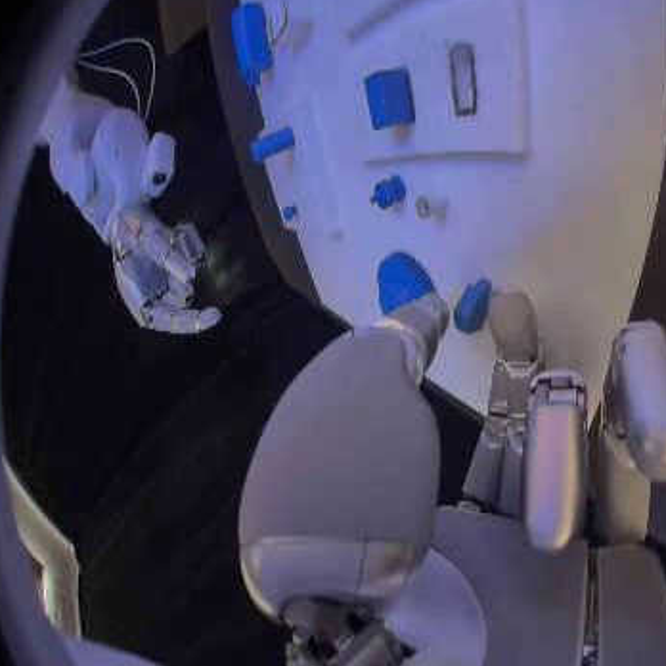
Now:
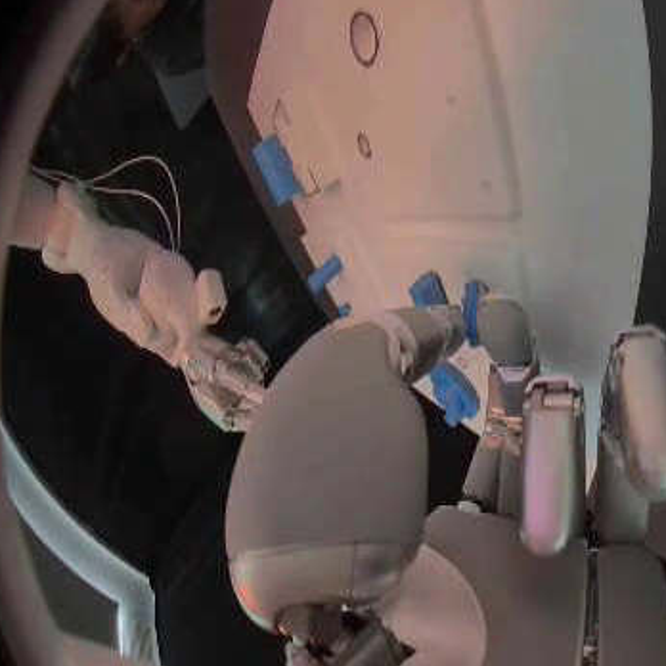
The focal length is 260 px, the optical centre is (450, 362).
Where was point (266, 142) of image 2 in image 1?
[247, 7]
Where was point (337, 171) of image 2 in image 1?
[312, 12]
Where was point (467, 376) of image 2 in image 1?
[425, 264]
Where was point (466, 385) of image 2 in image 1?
[421, 275]
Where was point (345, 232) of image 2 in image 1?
[305, 92]
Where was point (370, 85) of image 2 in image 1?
out of view
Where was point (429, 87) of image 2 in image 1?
out of view
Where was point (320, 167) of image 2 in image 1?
out of view
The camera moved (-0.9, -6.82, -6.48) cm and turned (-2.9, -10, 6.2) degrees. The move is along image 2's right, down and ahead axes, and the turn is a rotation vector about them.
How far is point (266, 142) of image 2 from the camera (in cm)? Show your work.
Match in image 1: (247, 7)
Lens distortion: too large to triangulate
Depth ~ 18.7 cm
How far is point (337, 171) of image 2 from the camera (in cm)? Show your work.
Match in image 1: (312, 12)
Lens distortion: too large to triangulate
Depth ~ 16.9 cm
